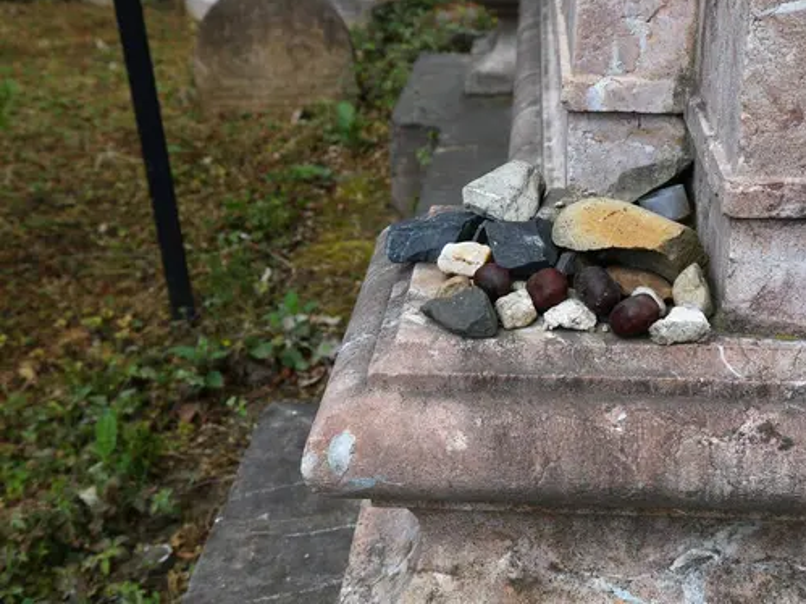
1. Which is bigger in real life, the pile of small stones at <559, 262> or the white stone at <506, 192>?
my pick is the pile of small stones
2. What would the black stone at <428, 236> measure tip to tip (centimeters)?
Looks like 11 centimetres.
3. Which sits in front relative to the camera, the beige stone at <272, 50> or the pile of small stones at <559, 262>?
Closer: the pile of small stones
